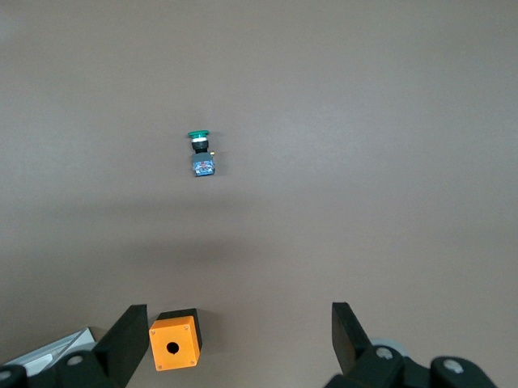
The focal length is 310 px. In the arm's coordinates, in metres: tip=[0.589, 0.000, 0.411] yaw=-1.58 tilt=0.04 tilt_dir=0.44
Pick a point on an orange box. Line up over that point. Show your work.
Orange box: pixel (175, 335)
Going straight down, the gripper lands at: (257, 210)
Error right in the picture ≈ -0.143 m
Error up in the picture ≈ -0.211 m
Picture right, in the arm's axes = (cos(yaw), sin(yaw)) = (cos(-1.58), sin(-1.58)) = (-0.009, -1.000)
Picture up, in the arm's axes = (-sin(yaw), cos(yaw)) = (1.000, -0.009)
Move = error right × picture right + error up × picture up = -0.143 × (-0.009, -1.000) + (-0.211) × (1.000, -0.009) = (-0.210, 0.145) m
Target = tip + move = (0.589, 0.000) + (-0.210, 0.145) = (0.379, 0.145) m
Distance to move = √((-0.210)² + 0.145²) = 0.255 m
Lined up already (within 0.02 m)? 0.255 ≥ 0.02, so no
